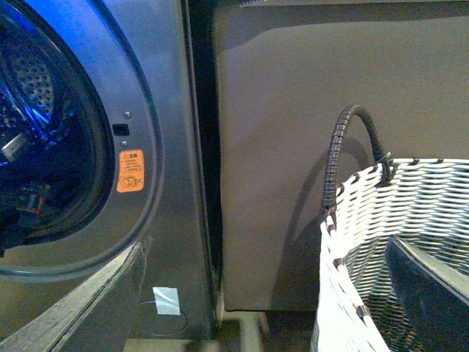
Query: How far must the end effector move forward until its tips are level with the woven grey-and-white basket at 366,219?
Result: 23 centimeters
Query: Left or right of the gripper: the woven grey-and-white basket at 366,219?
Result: right
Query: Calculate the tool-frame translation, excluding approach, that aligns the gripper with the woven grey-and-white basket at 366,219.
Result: right by 16 centimeters, down by 17 centimeters
